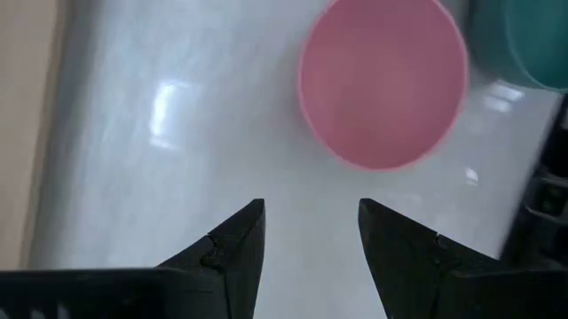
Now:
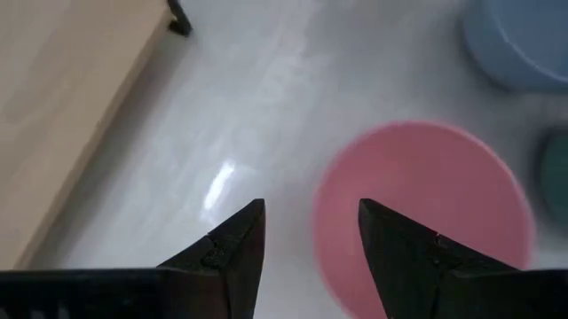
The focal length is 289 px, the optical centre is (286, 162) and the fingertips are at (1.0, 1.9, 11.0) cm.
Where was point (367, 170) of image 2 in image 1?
[341, 45]
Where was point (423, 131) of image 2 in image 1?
out of view
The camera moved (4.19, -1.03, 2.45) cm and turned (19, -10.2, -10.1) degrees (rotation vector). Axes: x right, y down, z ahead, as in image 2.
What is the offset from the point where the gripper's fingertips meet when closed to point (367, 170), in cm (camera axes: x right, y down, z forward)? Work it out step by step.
In image 1: (341, 45)
Lens distortion: small
Corrected for the turn = (341, 45) rotated by (-19, 10.2, 10.1) degrees = (403, 159)
Disparity in x = 403 − 367 = 36 px
Pixels from centre = 403 − 286 = 117 px
Depth = (focal length × move right − pixels from centre × move ahead) / disparity = (289 × 4.19 − 117 × 2.45) / 36 = (1210.91 − 286.65) / 36 = 924.26 / 36 = 25.7 cm
Right of the camera = (x − centre x) × depth / focal length = (367 − 286) × 25.7 / 289 = 7.2 cm
Down from the camera = (y − centre y) × depth / focal length = (170 − 162) × 25.7 / 289 = 0.7 cm
Offset = (right, down, depth) − fingertips = (7.2, 0.7, 25.7) − (1.0, 1.9, 11.0) = (6.2, -1.2, 14.7) cm
Between the fingers? no
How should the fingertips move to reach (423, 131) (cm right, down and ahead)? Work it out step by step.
In image 1: out of view, so can't triangulate
Depth by eye ≈ 22.5 cm
Right of the camera = (x − centre x) × depth / focal length = (423 − 286) × 22.5 / 289 = 10.7 cm
Down from the camera = (y − centre y) × depth / focal length = (131 − 162) × 22.5 / 289 = -2.4 cm
Offset = (right, down, depth) − fingertips = (10.7, -2.4, 22.5) − (1.0, 1.9, 11.0) = (9.7, -4.3, 11.5) cm
Between the fingers? no
